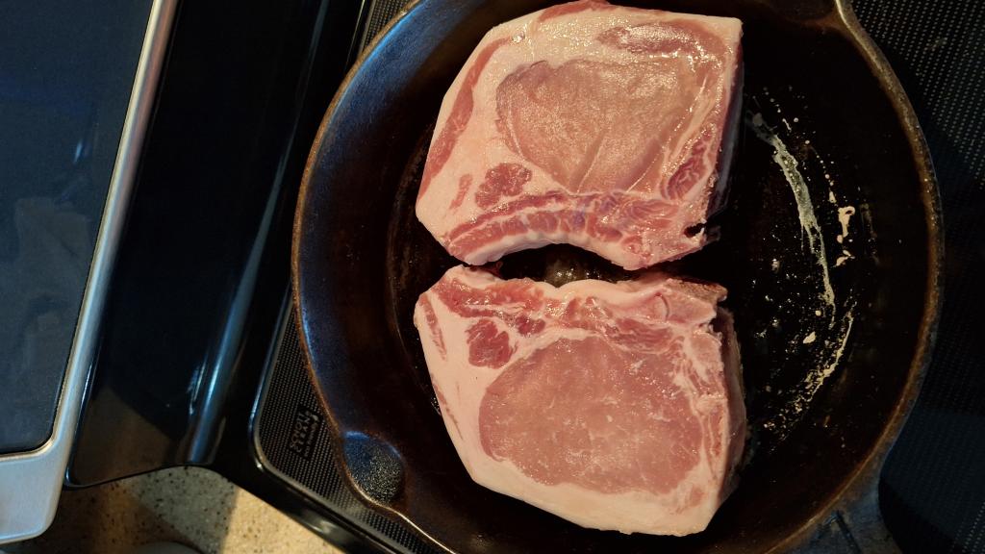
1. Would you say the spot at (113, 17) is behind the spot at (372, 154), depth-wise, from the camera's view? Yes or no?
no
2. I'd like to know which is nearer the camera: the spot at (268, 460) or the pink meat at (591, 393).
pink meat at (591, 393)
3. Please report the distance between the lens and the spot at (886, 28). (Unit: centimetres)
40.4
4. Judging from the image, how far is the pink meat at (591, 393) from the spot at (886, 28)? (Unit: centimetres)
20.2
